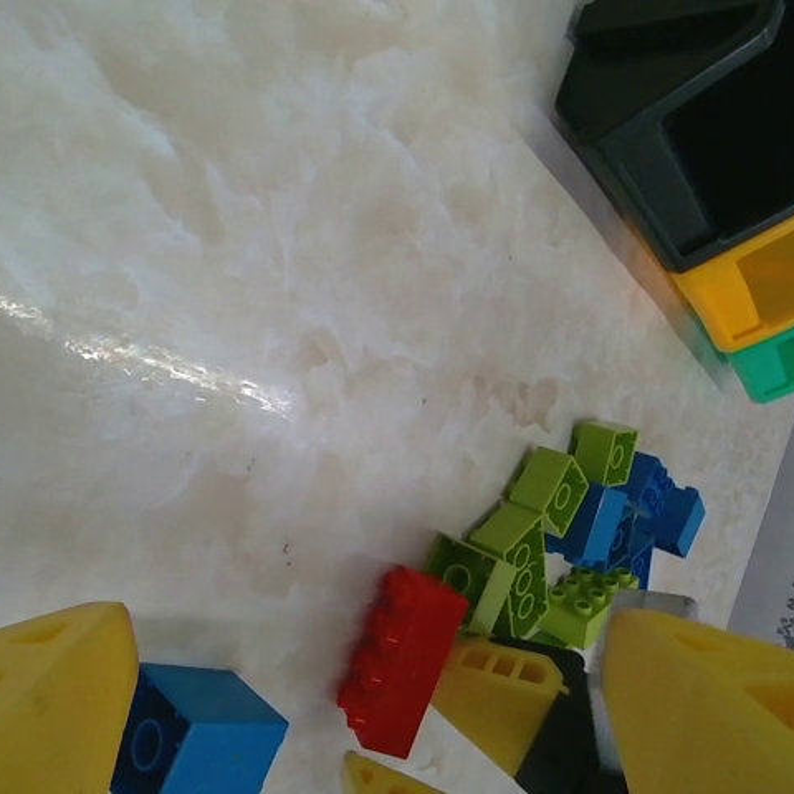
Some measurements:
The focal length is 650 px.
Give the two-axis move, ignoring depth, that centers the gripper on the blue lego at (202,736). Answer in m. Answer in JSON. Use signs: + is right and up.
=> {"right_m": -0.045, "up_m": -0.086}
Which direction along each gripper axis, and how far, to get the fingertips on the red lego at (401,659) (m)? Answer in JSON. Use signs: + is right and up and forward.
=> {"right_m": 0.012, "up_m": -0.126, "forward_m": 0.111}
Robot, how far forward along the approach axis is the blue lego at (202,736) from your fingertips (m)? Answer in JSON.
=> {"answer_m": 0.047}
